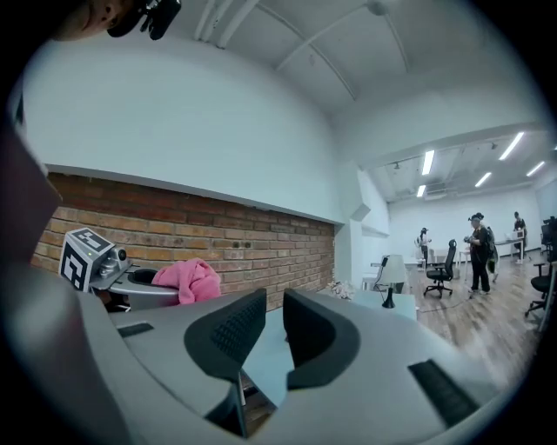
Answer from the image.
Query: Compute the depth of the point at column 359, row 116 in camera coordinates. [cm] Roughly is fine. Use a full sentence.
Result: The point at column 359, row 116 appears at a camera distance of 129 centimetres.
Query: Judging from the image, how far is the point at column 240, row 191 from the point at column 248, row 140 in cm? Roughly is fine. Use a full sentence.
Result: The point at column 240, row 191 and the point at column 248, row 140 sit about 32 centimetres from each other.
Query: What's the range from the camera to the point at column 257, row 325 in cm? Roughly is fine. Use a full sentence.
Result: The range from the camera to the point at column 257, row 325 is 9 centimetres.
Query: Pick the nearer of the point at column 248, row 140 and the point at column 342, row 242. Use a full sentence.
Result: Of the point at column 248, row 140 and the point at column 342, row 242, the camera is closer to the point at column 248, row 140.
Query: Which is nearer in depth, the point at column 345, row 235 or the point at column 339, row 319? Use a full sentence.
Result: Of the point at column 345, row 235 and the point at column 339, row 319, nearest the camera position is the point at column 339, row 319.
